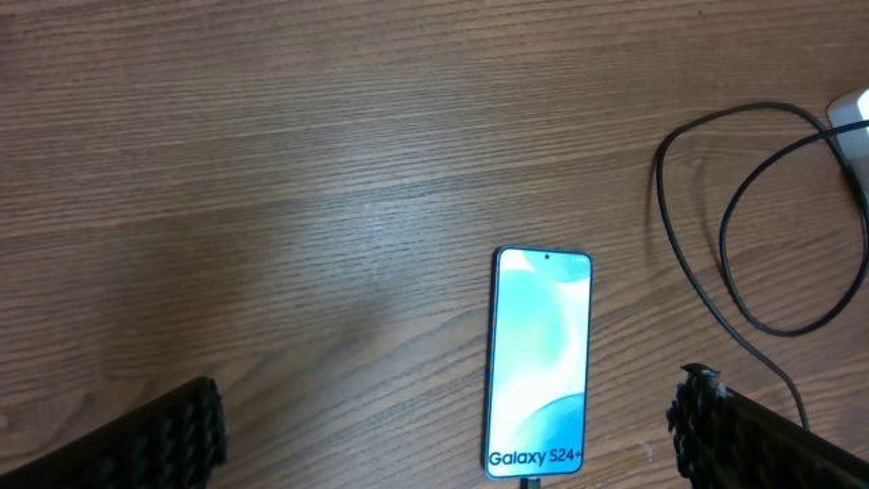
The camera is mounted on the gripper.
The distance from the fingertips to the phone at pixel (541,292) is 22.6 centimeters.
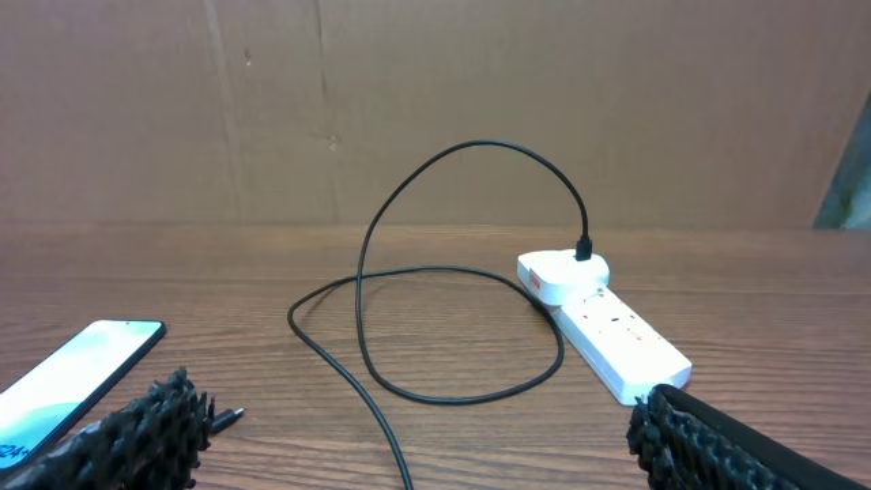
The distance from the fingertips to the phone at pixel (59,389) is 38.9 centimeters.
